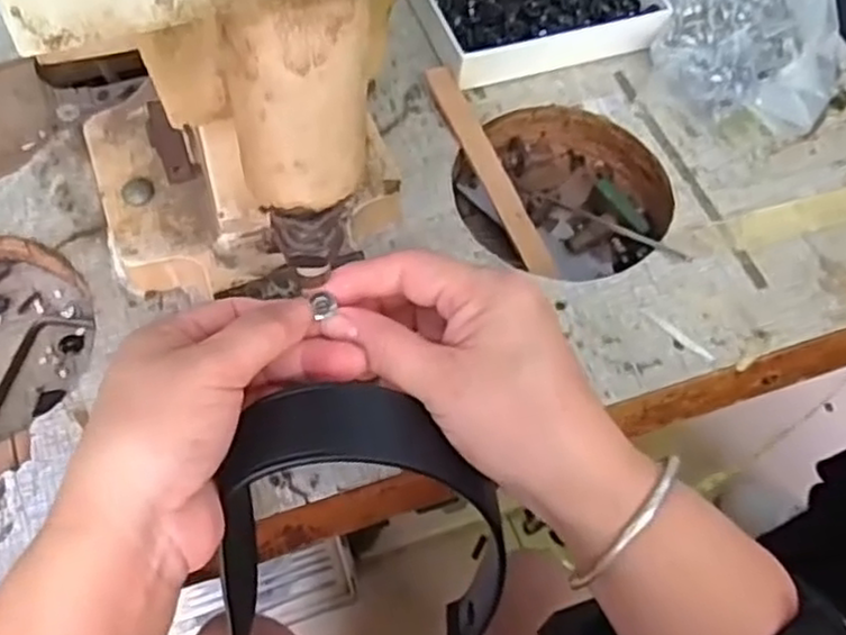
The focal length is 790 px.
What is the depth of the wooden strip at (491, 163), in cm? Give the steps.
Opposite edges: (432, 68), (548, 279)
Real size ≈ 13.1 cm
Apparent size = sqrt((548 - 432)^2 + (279 - 68)^2) = 241 px
Distance = focal length * real size / apparent size = 790 * 13.1 / 241 = 42.9 cm
